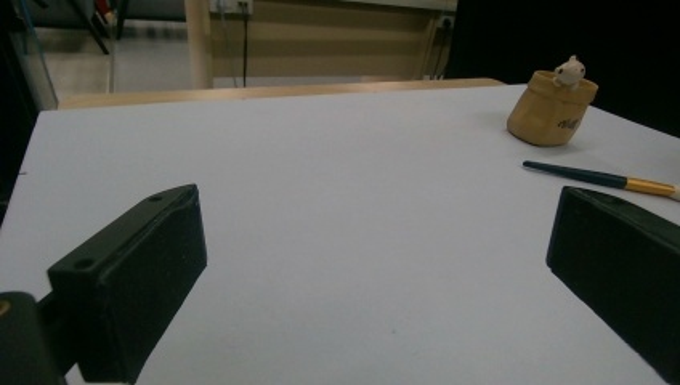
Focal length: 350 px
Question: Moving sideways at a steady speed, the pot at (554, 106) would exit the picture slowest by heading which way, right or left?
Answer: left

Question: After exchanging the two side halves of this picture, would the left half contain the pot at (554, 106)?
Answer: yes

